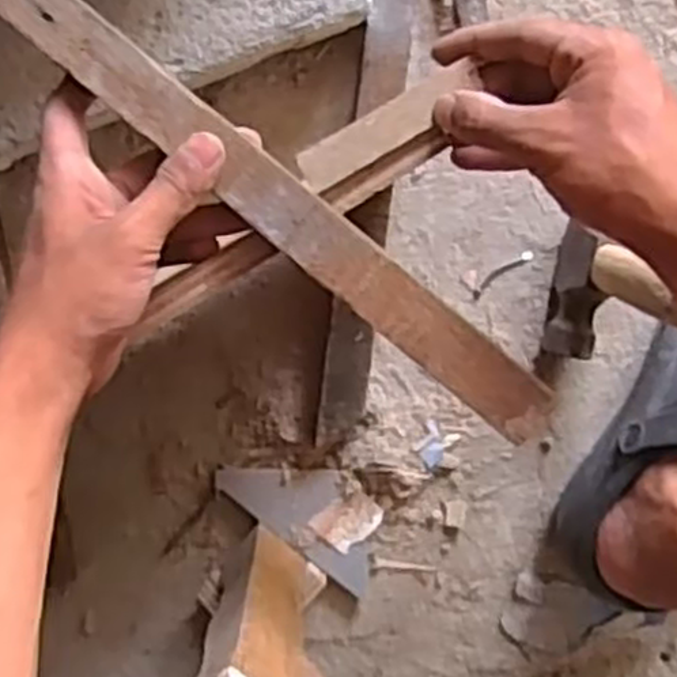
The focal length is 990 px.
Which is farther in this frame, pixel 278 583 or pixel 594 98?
pixel 278 583

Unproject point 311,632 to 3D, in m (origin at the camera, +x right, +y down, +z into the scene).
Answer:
(-0.018, 0.193, 0.683)

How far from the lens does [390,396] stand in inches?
25.69

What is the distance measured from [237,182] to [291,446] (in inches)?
10.24

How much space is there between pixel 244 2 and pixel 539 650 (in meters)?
0.462

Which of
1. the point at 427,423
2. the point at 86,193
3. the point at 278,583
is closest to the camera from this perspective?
the point at 86,193

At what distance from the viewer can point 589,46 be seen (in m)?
0.405

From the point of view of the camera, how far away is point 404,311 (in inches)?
17.58

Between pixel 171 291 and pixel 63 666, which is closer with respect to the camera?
pixel 171 291

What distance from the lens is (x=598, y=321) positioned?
0.652m

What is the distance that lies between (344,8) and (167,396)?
0.891 ft

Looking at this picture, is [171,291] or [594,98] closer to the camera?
[594,98]

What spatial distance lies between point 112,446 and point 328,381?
149mm

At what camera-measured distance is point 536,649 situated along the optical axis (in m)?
0.693

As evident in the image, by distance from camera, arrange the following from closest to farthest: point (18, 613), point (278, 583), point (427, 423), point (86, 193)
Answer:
1. point (18, 613)
2. point (86, 193)
3. point (278, 583)
4. point (427, 423)

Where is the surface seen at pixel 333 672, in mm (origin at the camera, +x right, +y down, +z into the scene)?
(-4, 220, 688)

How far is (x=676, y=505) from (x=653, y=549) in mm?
35

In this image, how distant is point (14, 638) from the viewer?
36.1 cm

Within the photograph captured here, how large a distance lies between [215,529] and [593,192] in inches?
14.79

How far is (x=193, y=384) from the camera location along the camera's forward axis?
2.133 ft

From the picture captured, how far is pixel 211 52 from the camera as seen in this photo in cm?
54.4

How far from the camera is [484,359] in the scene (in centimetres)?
45.0

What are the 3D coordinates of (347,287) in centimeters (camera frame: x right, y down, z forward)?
(0.4, -2.3, 44.5)
